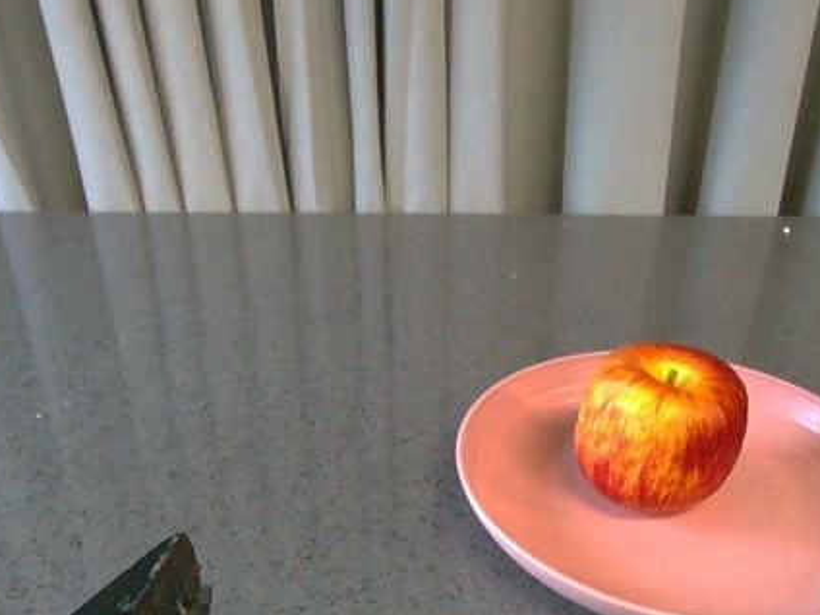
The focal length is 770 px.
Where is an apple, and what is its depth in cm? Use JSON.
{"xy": [664, 405], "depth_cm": 30.3}
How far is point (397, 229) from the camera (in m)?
0.685
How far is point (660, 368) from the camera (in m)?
0.326
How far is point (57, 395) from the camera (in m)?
0.429
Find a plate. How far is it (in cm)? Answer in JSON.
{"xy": [741, 565], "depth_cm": 31.2}
